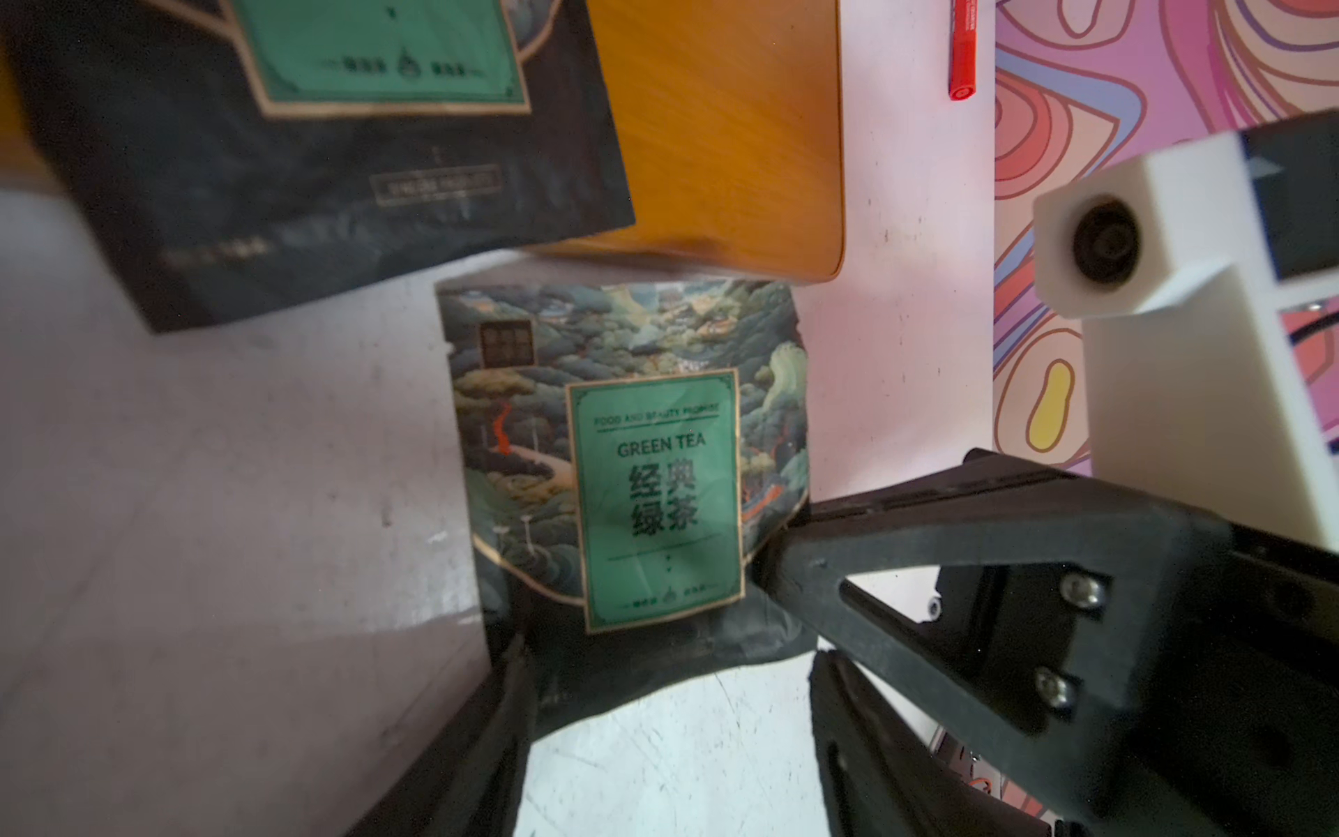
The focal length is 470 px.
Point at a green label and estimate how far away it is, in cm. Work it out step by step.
Position in the image: (653, 431)
Edge pixels: (651, 379), (671, 617)
Apparent size = sqrt((671 - 651)**2 + (617 - 379)**2) = 239 px
True size ~ 4.9 cm
Depth = focal length * true size / apparent size = 470 * 4.9 / 239 = 9.6 cm
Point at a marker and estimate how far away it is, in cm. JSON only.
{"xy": [959, 65], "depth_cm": 32.9}
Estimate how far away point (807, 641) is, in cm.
12.1
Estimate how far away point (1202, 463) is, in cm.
10.8
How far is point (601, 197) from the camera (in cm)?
9.4
